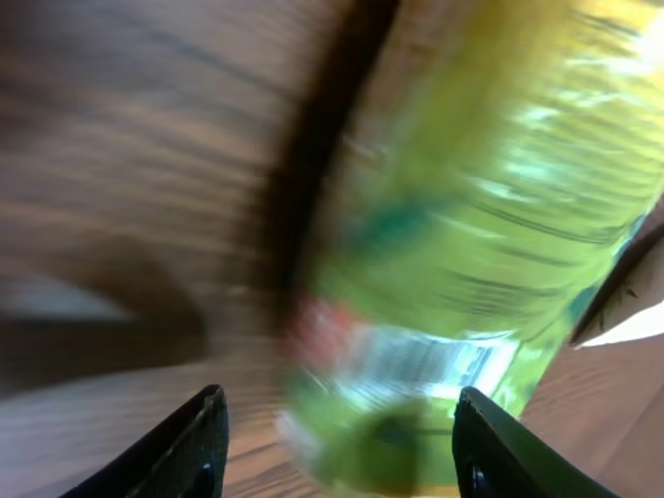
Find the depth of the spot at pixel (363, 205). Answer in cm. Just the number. 8.6
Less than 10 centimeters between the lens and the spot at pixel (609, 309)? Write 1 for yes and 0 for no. 0
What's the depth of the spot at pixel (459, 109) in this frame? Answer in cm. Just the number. 7.6
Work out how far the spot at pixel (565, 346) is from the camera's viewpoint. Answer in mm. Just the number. 274
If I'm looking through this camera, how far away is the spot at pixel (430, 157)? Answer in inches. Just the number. 3.1
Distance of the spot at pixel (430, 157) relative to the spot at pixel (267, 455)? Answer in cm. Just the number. 10.9
